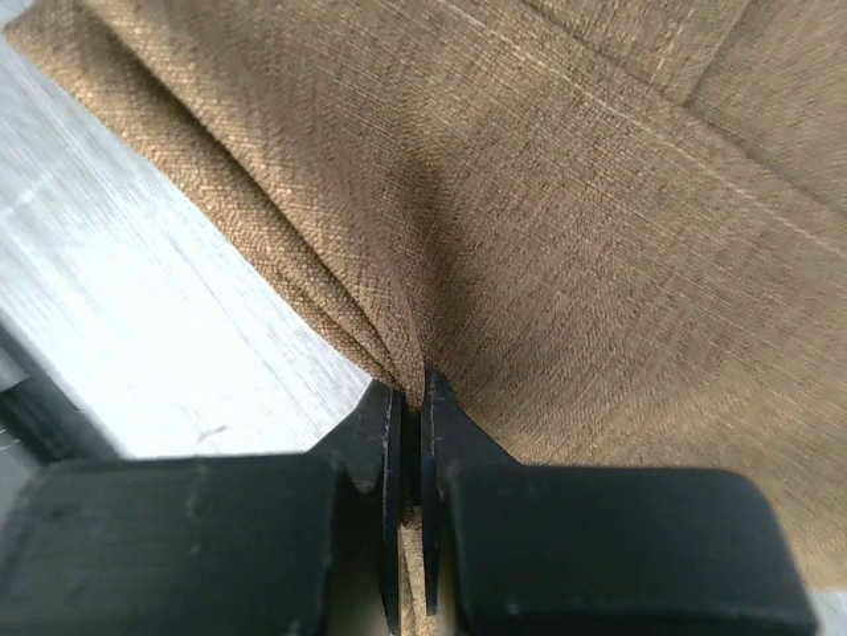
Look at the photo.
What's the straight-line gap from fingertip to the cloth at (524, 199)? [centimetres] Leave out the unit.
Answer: 5.8
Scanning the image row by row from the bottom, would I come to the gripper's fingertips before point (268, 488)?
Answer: no
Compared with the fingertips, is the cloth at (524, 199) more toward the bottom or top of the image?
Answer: top
